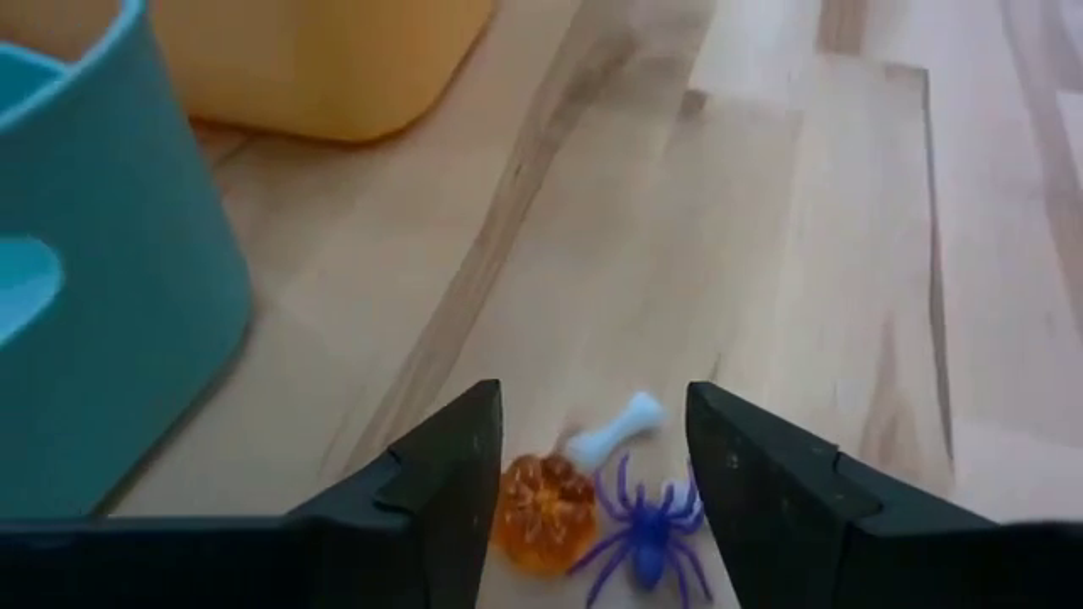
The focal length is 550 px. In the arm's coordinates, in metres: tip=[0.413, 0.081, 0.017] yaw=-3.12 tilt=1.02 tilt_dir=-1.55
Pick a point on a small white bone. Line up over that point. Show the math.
Small white bone: at (588, 449)
Where the gripper would land: (591, 448)
Error right in the image ~ 0.000 m
Error up in the image ~ 0.000 m
Image right, in the arm's axes = (cos(yaw), sin(yaw)) = (cos(-3.12), sin(-3.12)) = (-1.000, -0.022)
Image up, in the arm's axes = (-sin(yaw), cos(yaw)) = (0.022, -1.000)
Move = error right * image right + error up * image up = 0.000 * (-1.000, -0.022) + 0.000 * (0.022, -1.000) = (0.000, 0.000) m
New position = tip + move = (0.413, 0.081) + (0.000, 0.000) = (0.413, 0.081) m
Length of the move = sqrt(0.000**2 + 0.000**2) = 0.000 m
Lined up before moving (within 0.02 m)? 0.000 < 0.02, so yes
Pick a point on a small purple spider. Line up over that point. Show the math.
Small purple spider: at (648, 540)
Where the gripper would land: (591, 448)
Error right in the image ~ 0.012 m
Error up in the image ~ -0.020 m
Image right, in the arm's axes = (cos(yaw), sin(yaw)) = (cos(-3.12), sin(-3.12)) = (-1.000, -0.022)
Image up, in the arm's axes = (-sin(yaw), cos(yaw)) = (0.022, -1.000)
Move = error right * image right + error up * image up = 0.012 * (-1.000, -0.022) + (-0.020) * (0.022, -1.000) = (-0.012, 0.020) m
New position = tip + move = (0.413, 0.081) + (-0.012, 0.020) = (0.401, 0.101) m
Length of the move = sqrt((-0.012)**2 + 0.020**2) = 0.023 m
Lined up before moving (within 0.02 m)? 0.023 >= 0.02, so no
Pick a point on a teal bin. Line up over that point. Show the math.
Teal bin: at (126, 296)
Where the gripper would land: (591, 448)
Error right in the image ~ -0.088 m
Error up in the image ~ 0.012 m
Image right, in the arm's axes = (cos(yaw), sin(yaw)) = (cos(-3.12), sin(-3.12)) = (-1.000, -0.022)
Image up, in the arm's axes = (-sin(yaw), cos(yaw)) = (0.022, -1.000)
Move = error right * image right + error up * image up = -0.088 * (-1.000, -0.022) + 0.012 * (0.022, -1.000) = (0.088, -0.010) m
New position = tip + move = (0.413, 0.081) + (0.088, -0.010) = (0.501, 0.071) m
Length of the move = sqrt(0.088**2 + (-0.010)**2) = 0.089 m
Lined up before moving (within 0.02 m)? 0.089 >= 0.02, so no
